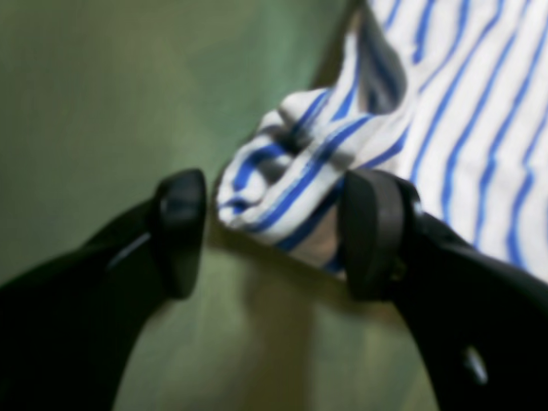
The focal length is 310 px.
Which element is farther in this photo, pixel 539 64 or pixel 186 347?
pixel 539 64

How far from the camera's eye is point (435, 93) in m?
0.130

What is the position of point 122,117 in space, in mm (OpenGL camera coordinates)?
(-59, 35, -122)

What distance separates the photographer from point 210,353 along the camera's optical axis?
0.119m

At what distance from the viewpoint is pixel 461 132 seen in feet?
0.429

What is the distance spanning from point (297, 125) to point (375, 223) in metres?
0.050

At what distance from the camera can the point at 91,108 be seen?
0.120m

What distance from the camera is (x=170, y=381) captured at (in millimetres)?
115

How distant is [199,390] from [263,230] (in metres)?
0.066

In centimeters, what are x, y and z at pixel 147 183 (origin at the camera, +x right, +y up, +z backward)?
(-4.9, 0.9, -12.1)

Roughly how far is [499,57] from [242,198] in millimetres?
137

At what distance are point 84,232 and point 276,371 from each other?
91 millimetres

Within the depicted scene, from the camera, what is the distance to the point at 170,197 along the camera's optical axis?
0.084 metres

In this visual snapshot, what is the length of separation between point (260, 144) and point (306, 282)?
2.35 inches

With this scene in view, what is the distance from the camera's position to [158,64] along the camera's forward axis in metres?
0.127

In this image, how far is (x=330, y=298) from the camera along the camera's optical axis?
129 mm

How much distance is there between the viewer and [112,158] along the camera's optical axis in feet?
0.393

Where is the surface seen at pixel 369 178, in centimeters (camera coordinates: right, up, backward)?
(2.8, 0.8, -8.9)

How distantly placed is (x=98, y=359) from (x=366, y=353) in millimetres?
104
